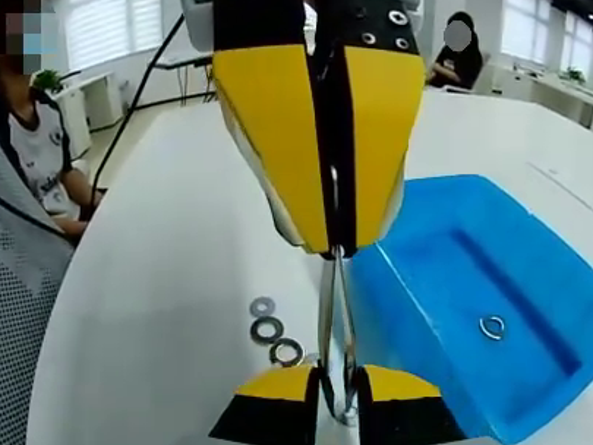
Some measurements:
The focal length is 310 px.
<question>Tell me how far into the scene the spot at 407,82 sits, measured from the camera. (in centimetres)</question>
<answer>About 6.4 centimetres</answer>
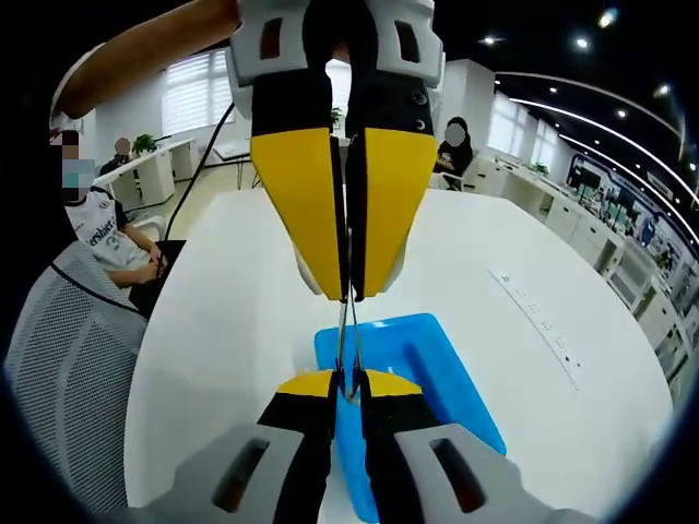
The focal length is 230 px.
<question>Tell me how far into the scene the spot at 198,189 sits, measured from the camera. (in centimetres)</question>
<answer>About 271.2 centimetres</answer>
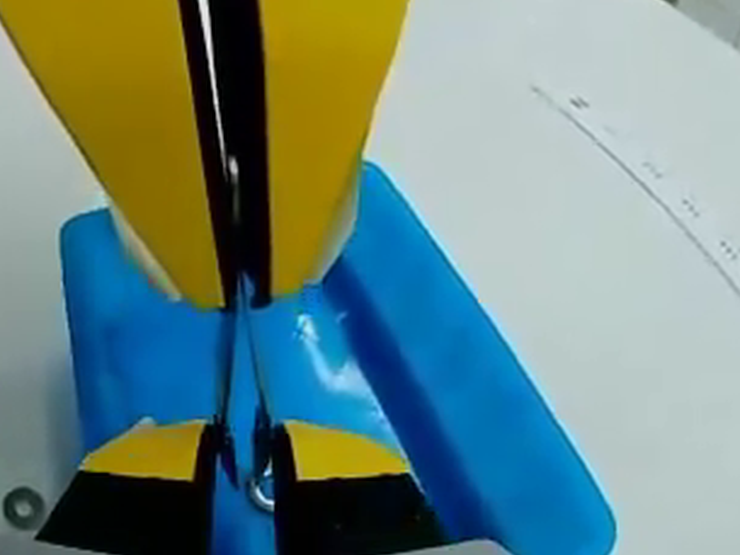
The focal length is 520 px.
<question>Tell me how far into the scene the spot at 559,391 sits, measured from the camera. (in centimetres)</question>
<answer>About 20.7 centimetres</answer>
